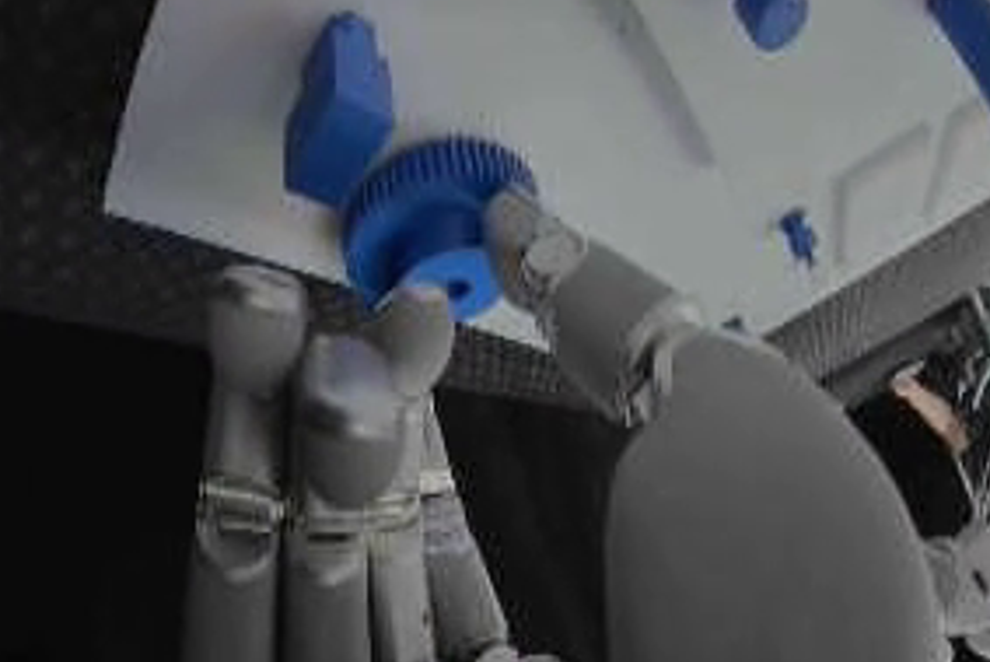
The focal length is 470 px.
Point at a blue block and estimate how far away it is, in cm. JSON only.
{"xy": [341, 113], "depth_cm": 6.7}
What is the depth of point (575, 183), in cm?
14.3
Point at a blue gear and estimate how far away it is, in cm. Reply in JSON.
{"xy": [418, 215], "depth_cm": 11.7}
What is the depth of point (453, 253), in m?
0.120
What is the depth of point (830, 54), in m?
0.101
